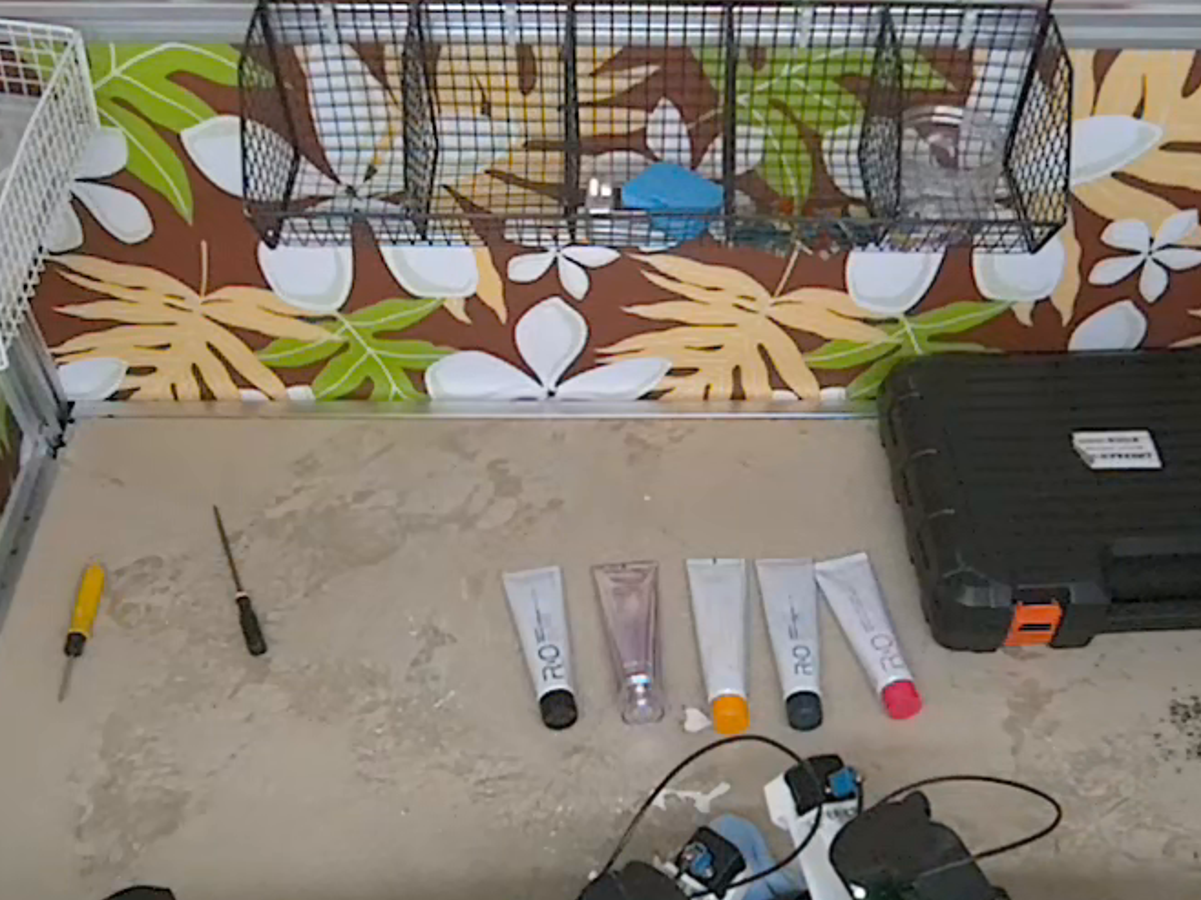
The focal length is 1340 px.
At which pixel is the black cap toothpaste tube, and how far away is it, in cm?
(535, 594), 109.1 cm
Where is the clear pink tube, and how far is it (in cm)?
(630, 592), 110.6 cm
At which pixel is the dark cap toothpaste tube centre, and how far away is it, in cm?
(791, 597), 108.0 cm
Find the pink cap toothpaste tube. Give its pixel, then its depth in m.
(849, 579), 1.109 m
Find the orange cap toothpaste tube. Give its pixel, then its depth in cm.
(718, 585), 109.7 cm
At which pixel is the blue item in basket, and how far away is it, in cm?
(679, 203), 95.7 cm
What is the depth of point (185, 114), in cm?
103.5
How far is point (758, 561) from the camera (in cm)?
111.5
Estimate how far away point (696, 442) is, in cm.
122.1
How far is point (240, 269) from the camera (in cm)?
115.6
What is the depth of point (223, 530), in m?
1.143
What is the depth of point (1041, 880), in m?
0.951
